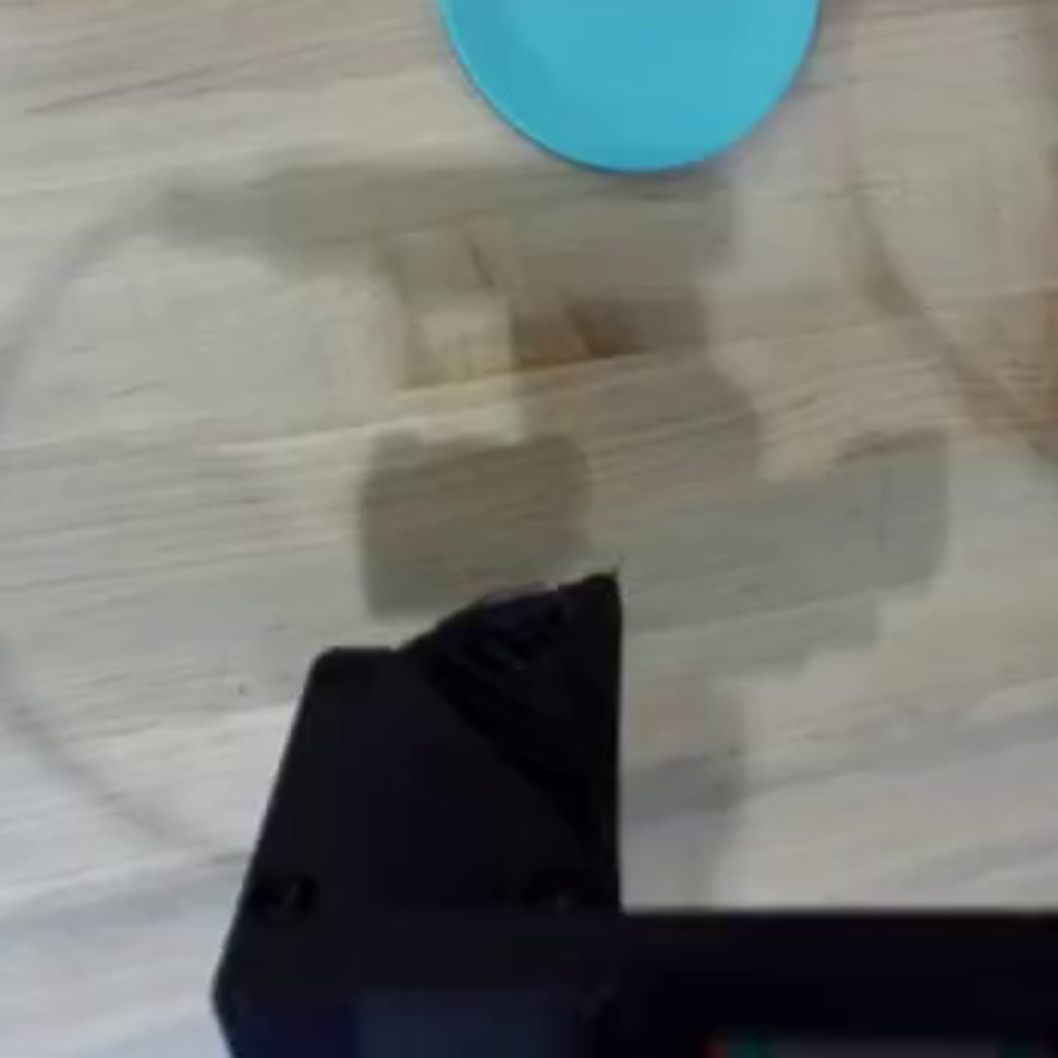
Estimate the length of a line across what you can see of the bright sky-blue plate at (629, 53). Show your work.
Real size ~ 10.1 cm
Edges: (462, 69), (798, 69)
Size in pixels = 798 - 462 = 336 px
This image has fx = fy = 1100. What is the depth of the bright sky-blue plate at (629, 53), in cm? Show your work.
Depth = focal length * real size / size in pixels = 1100 * 10.1 / 336 = 33.1 cm
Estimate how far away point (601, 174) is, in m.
0.338
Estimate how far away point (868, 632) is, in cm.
38.0
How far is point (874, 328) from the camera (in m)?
0.362
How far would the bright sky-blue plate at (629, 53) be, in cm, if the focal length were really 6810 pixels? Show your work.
Depth = focal length * real size / size in pixels = 6810 * 10.1 / 336 = 204.7 cm
